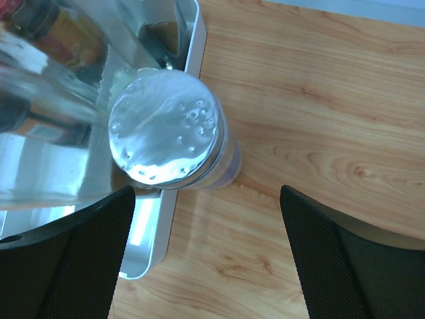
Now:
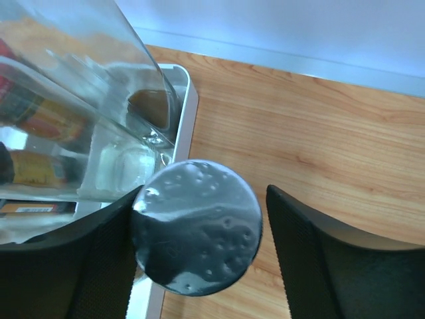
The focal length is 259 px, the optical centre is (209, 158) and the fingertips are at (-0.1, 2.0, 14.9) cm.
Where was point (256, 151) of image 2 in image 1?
[263, 84]
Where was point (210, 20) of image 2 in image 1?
out of view
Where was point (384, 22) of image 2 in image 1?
out of view
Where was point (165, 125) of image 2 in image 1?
[176, 52]
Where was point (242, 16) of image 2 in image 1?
out of view
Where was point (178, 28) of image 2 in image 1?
out of view
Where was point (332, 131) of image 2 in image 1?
[338, 64]
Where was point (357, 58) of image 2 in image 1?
out of view
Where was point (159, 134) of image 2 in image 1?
[170, 61]
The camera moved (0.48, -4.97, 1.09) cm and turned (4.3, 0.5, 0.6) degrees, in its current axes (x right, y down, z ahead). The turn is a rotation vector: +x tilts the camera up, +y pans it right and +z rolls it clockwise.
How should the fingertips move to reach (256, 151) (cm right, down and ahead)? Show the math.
Match in image 1: (263, 84)
Lens distortion: small
Corrected for the turn = (263, 84) rotated by (-4.3, -0.5, -0.6) degrees = (259, 104)
Disparity in y = 104 - 151 = -47 px
Pixels from centre = 104 - 158 = -54 px
Depth = (focal length × move down - pixels from centre × move ahead) / disparity = (259 × (-4.97) - (-54) × 1.09) / (-47) = (-1287.23 - (-58.86)) / (-47) = -1228.37 / (-47) = 26.1 cm
Right of the camera = (x - centre x) × depth / focal length = (256 - 209) × 26.1 / 259 = 4.7 cm
Down from the camera = (y - centre y) × depth / focal length = (151 - 158) × 26.1 / 259 = -0.7 cm
Offset = (right, down, depth) - fingertips = (4.7, -0.7, 26.1) - (-0.1, 2.0, 14.9) = (4.8, -2.7, 11.2) cm
Between the fingers? no
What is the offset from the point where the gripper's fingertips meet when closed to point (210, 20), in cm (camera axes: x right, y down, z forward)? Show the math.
Match in image 1: out of view, so can't triangulate
Depth by eye ≈ 27.7 cm
Right of the camera ≈ 0.1 cm
Down from the camera ≈ -15.0 cm
Offset = (right, down, depth) - fingertips = (0.1, -15.0, 27.7) - (-0.1, 2.0, 14.9) = (0.2, -17.0, 12.8) cm
Between the fingers? no
